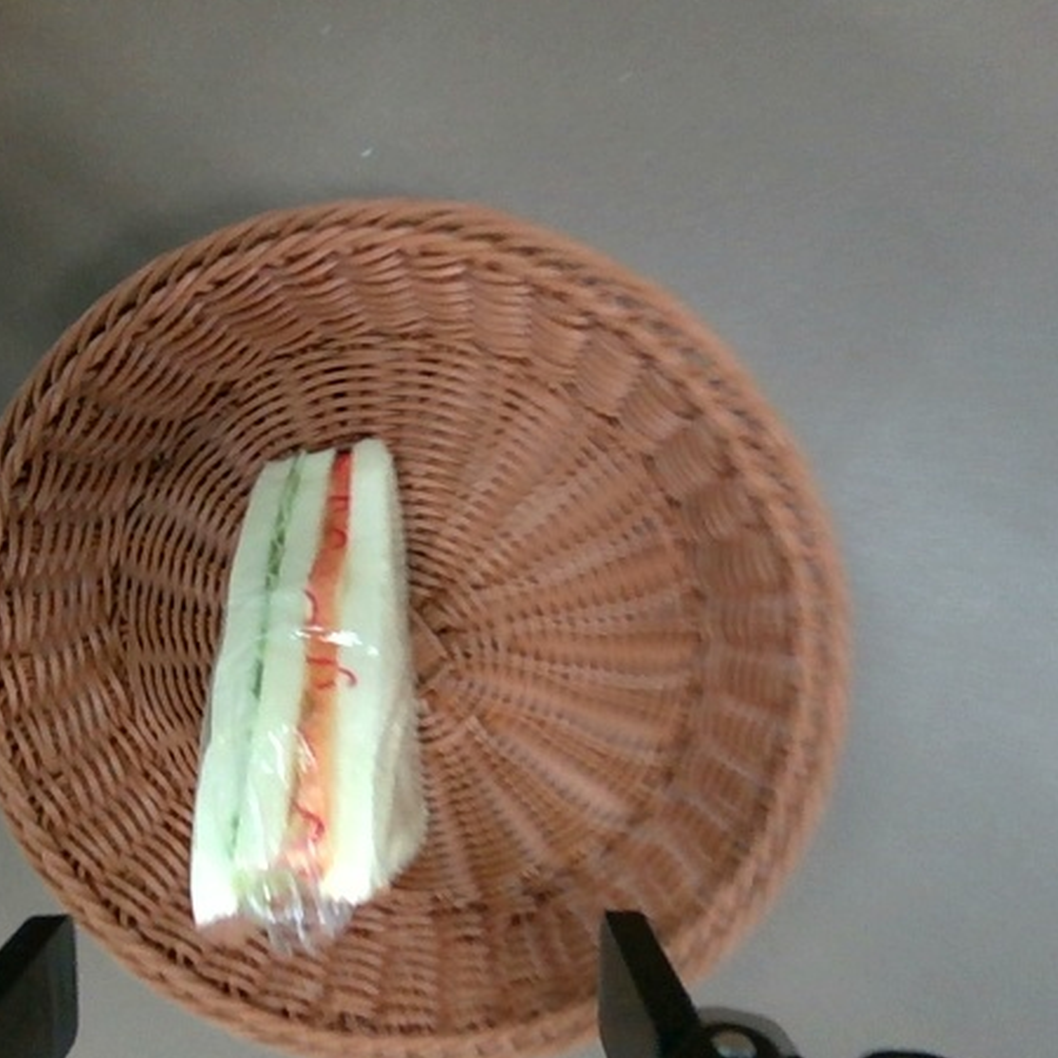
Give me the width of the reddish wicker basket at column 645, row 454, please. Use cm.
Looks like 29.5cm.
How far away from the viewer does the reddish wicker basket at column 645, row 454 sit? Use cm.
Somewhere near 31.8cm.
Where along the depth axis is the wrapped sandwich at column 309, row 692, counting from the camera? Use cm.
The wrapped sandwich at column 309, row 692 sits about 26.1cm away.
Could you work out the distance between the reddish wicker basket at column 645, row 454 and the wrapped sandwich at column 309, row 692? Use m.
Somewhere around 0.143m.
